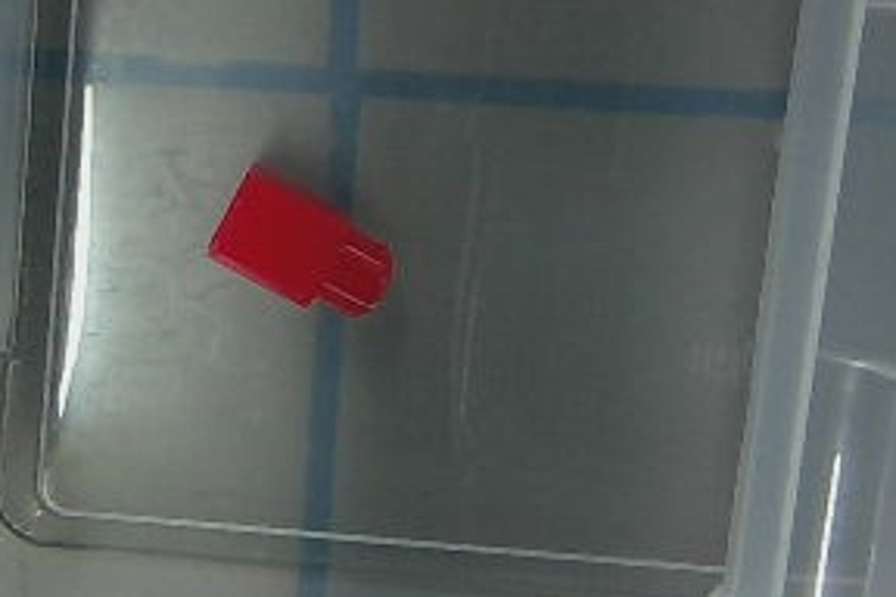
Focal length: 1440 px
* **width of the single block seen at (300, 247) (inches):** 1.3
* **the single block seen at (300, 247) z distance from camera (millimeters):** 458
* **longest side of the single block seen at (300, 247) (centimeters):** 5.7
